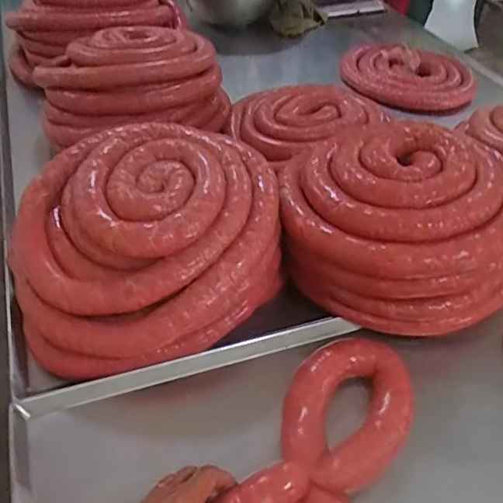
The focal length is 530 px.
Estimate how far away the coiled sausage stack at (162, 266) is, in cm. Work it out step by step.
Endpoints: (10, 249), (280, 249)
Physical size ~ 33.0 cm
Size in the image = 280 - 10 = 270 px
Distance = focal length * physical size / size in the image = 530 * 33.0 / 270 = 64.8 cm
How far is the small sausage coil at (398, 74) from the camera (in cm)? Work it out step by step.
Endpoints: (339, 63), (474, 93)
Physical size ~ 30.4 cm
Size in the image = sqrt((474 - 339)**2 + (93 - 63)**2) = 138 px
Distance = focal length * physical size / size in the image = 530 * 30.4 / 138 = 116.8 cm
